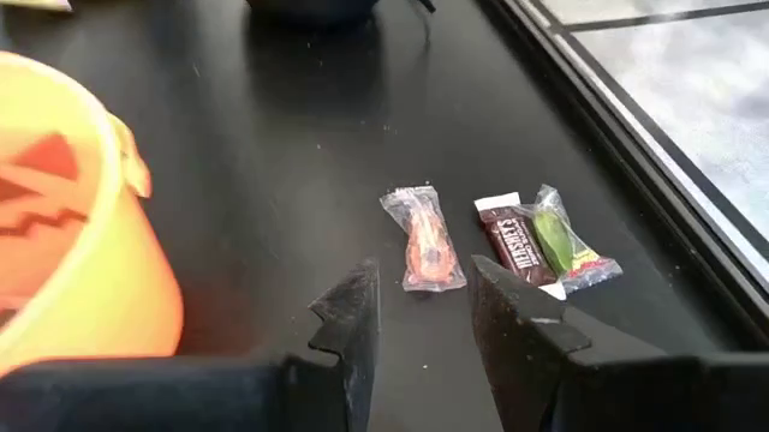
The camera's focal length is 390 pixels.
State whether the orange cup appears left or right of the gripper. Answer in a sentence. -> That's left.
